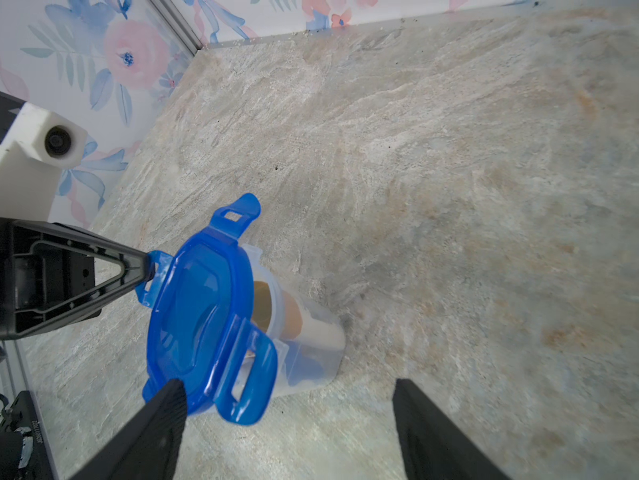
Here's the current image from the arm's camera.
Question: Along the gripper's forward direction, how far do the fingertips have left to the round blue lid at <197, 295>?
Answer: That'd be 5.7 cm.

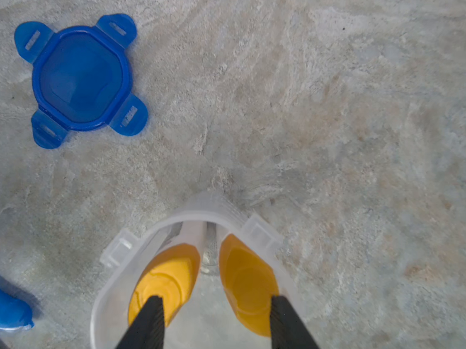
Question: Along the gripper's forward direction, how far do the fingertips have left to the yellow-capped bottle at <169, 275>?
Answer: That'd be 2.6 cm.

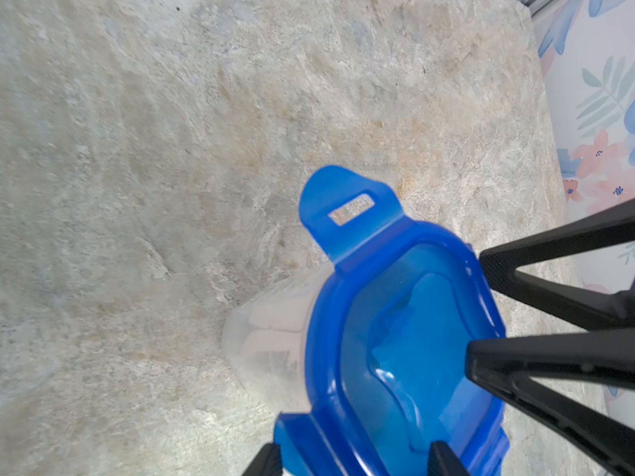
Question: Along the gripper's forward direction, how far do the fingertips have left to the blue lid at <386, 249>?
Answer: That'd be 2.5 cm.

